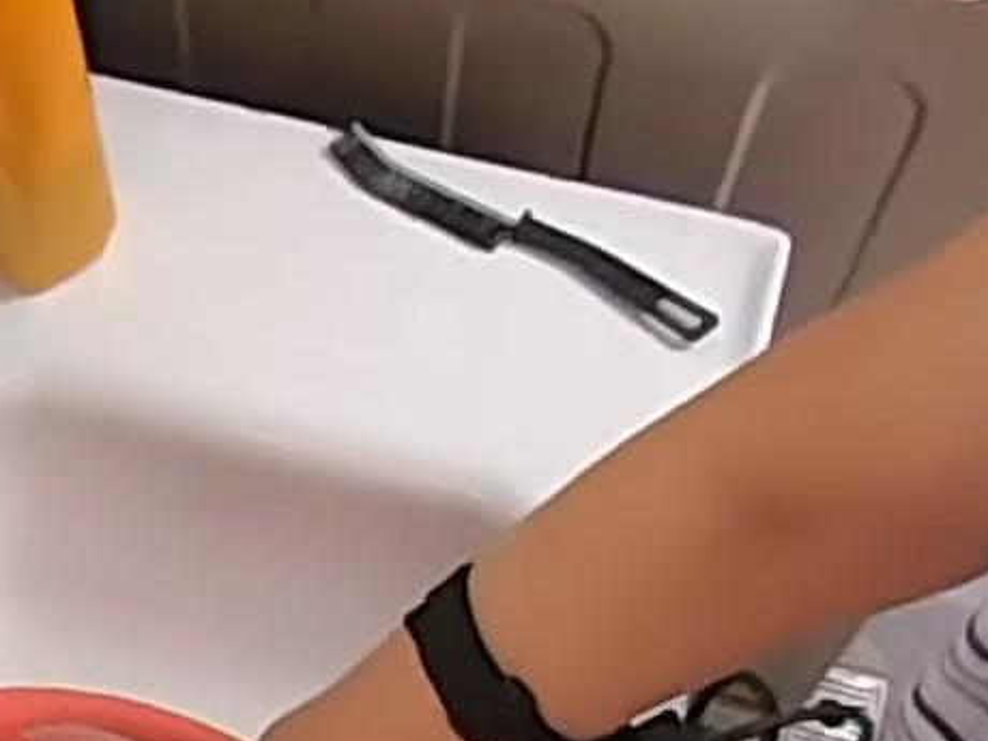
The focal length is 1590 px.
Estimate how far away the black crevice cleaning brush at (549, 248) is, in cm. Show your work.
Edge pixels: (329, 144), (711, 334)
True span across the view ≈ 21.3 cm
Span in pixels = √((711 − 329)² + (334 − 144)²) = 427 px
Distance = focal length × true span ÷ span in pixels = 1590 × 21.3 ÷ 427 = 79.3 cm
